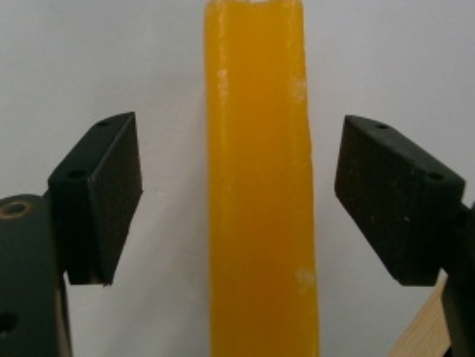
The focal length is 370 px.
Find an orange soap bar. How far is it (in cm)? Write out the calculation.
Location: (263, 306)
Edges: (209, 178), (310, 176)
Span in the image = sqrt((310 - 209)**2 + (178 - 176)**2) = 101 px
Physical span ~ 2.9 cm
Depth = focal length * physical span / span in the image = 370 * 2.9 / 101 = 10.6 cm
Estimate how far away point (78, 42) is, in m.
0.177
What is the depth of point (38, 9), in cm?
17.9
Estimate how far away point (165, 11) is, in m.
0.180
